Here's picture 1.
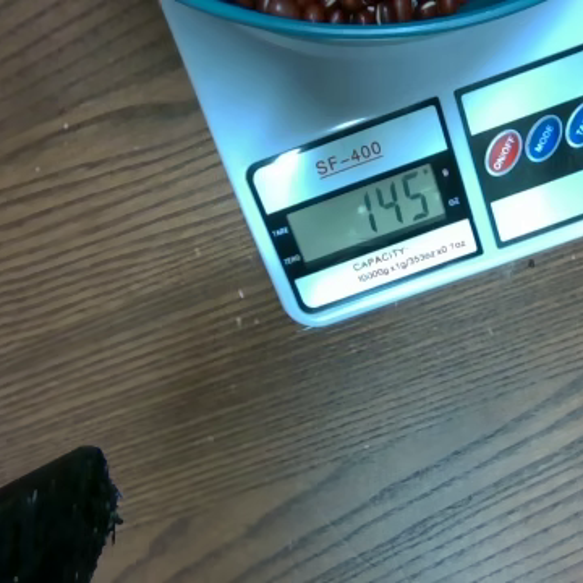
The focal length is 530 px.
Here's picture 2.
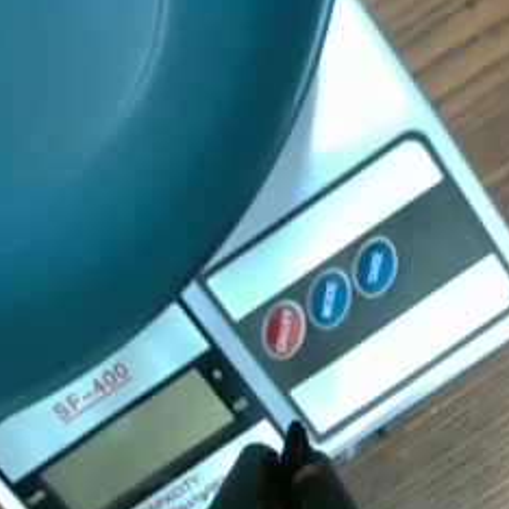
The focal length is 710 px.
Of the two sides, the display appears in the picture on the left.
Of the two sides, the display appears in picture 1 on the right.
